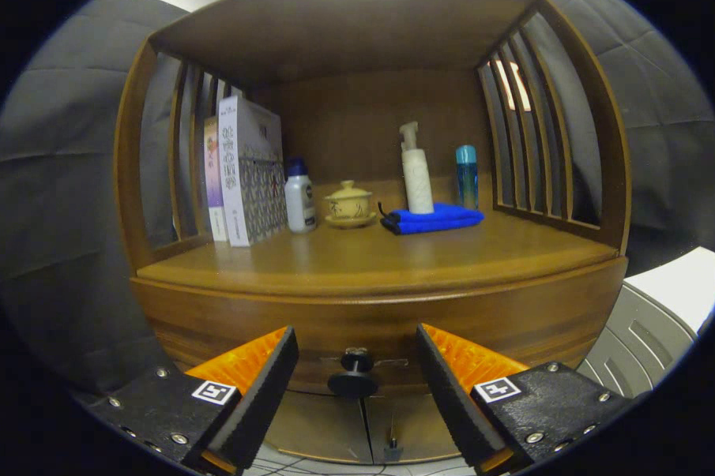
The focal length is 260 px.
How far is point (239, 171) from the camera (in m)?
0.33
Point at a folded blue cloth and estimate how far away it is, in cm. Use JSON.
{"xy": [434, 219], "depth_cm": 35.1}
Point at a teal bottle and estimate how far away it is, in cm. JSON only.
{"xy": [466, 174], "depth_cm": 40.2}
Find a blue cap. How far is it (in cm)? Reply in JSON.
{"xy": [296, 168], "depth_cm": 39.7}
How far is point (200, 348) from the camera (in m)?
0.21
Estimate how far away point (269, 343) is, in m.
0.13
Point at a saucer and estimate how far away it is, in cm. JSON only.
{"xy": [351, 224], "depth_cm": 41.0}
